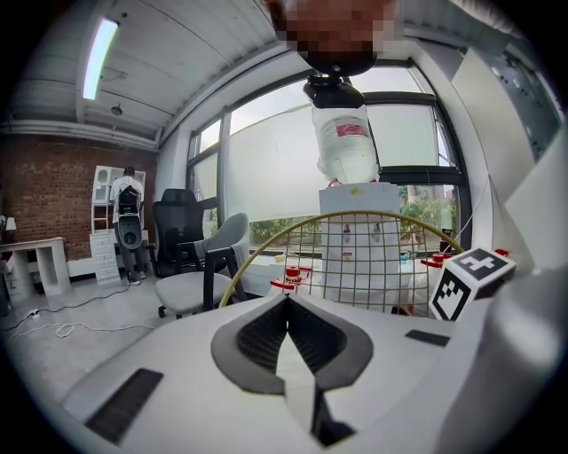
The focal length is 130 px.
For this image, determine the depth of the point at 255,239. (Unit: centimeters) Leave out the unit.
155.5
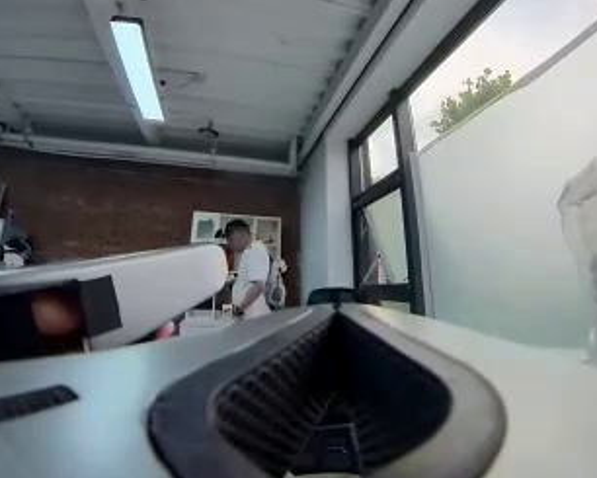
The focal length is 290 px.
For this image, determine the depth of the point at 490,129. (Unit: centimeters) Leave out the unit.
123.0
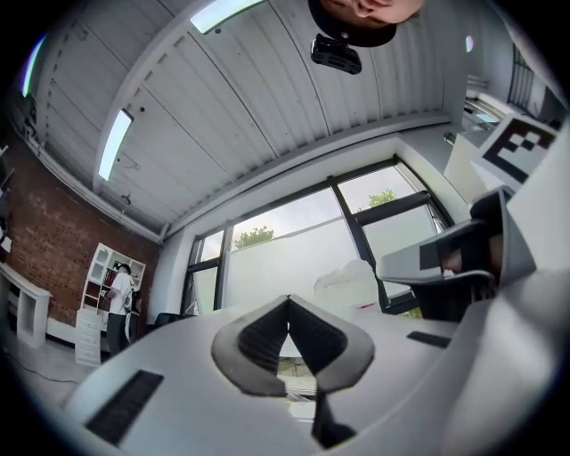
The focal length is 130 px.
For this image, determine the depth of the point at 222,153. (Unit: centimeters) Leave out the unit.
145.2
